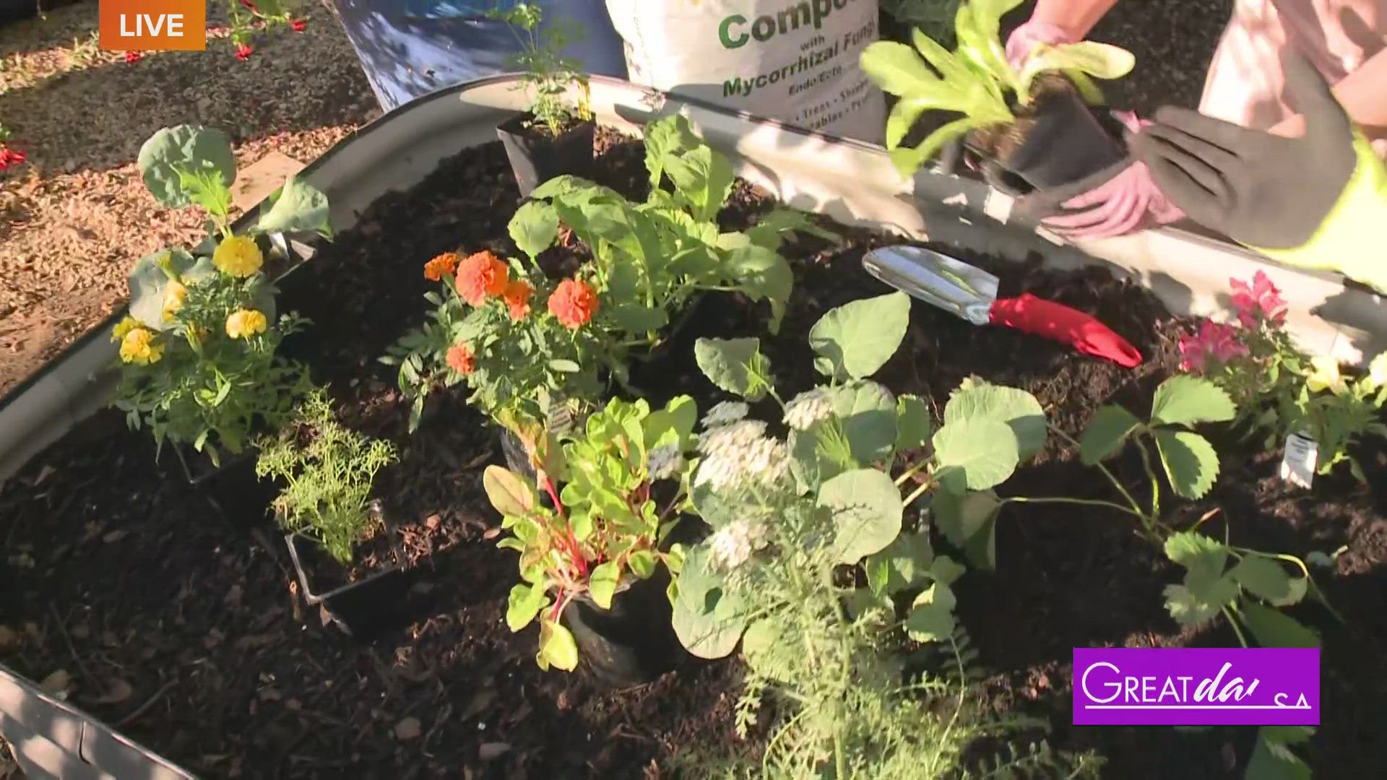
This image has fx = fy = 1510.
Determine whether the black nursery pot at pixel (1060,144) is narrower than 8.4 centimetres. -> No
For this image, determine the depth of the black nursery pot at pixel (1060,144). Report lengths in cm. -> Estimated at 141 centimetres.
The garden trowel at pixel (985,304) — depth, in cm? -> 138 centimetres from the camera.
